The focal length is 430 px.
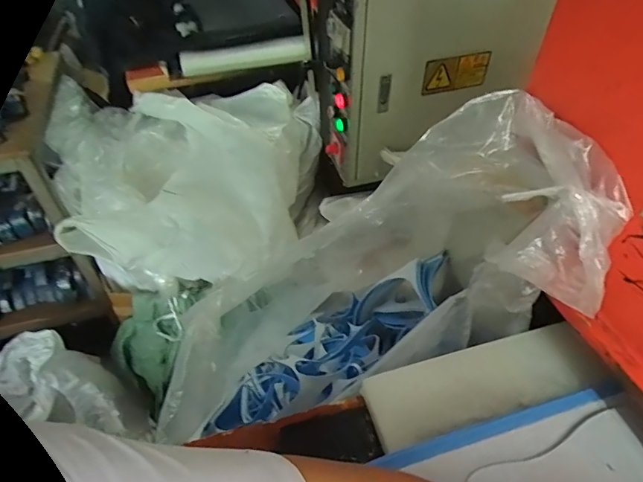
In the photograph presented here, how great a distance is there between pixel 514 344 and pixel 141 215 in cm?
77.3

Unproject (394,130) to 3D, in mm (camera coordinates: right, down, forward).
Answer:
(173, -263, 1032)

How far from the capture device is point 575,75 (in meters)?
0.482

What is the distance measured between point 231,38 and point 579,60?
943 millimetres

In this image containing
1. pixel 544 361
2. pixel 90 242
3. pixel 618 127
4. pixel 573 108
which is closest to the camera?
pixel 618 127

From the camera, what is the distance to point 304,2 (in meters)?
1.131

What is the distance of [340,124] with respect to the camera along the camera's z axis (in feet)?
3.300

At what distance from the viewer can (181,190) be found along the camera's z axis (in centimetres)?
103.3

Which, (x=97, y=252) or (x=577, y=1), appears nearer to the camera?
(x=577, y=1)

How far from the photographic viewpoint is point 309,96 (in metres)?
1.227

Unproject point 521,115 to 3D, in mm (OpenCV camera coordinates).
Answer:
(219, -137, 475)

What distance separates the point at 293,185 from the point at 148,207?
377mm

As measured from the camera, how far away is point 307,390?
77.5 centimetres

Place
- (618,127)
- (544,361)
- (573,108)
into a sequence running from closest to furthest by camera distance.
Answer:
(618,127) < (573,108) < (544,361)

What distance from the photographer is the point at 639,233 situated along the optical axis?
44.9cm

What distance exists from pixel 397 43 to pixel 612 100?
19.80 inches

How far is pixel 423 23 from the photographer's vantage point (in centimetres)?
83.5

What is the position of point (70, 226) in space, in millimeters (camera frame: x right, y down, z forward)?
(-520, -30, 898)

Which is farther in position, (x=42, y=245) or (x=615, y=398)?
(x=42, y=245)

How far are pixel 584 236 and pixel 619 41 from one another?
19.5cm

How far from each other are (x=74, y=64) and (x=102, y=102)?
92.2cm

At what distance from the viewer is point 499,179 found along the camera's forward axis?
50.8 centimetres
